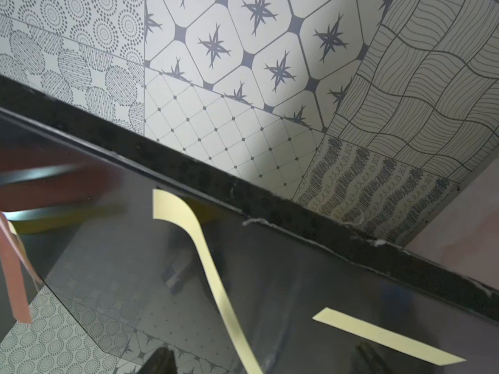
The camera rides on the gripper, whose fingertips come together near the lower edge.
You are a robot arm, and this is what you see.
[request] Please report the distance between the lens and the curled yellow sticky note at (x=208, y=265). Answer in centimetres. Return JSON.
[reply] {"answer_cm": 13.4}
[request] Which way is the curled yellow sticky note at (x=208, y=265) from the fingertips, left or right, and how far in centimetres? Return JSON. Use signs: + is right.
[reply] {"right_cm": -2.5}
